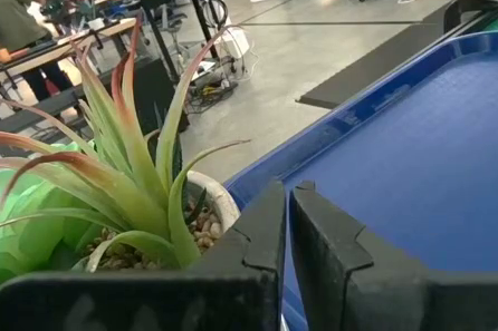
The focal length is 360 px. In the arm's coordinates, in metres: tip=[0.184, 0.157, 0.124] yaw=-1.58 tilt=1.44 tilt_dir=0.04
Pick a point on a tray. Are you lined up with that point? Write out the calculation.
Tray: at (457, 156)
Spot straight below the gripper: below the picture
Offset right in the picture ~ 0.116 m
Offset up in the picture ~ 0.152 m
Picture right, in the arm's axes = (cos(yaw), sin(yaw)) = (cos(-1.58), sin(-1.58)) = (-0.009, -1.000)
Picture up, in the arm's axes = (-sin(yaw), cos(yaw)) = (1.000, -0.009)
Move = offset right * picture right + offset up * picture up = 0.116 * (-0.009, -1.000) + 0.152 * (1.000, -0.009) = (0.151, -0.117) m
New position = tip + move = (0.184, 0.157) + (0.151, -0.117) = (0.335, 0.040) m
Distance to move = sqrt(0.151**2 + (-0.117)**2) = 0.191 m
Lined up (within 0.02 m)? 0.191 >= 0.02, so no
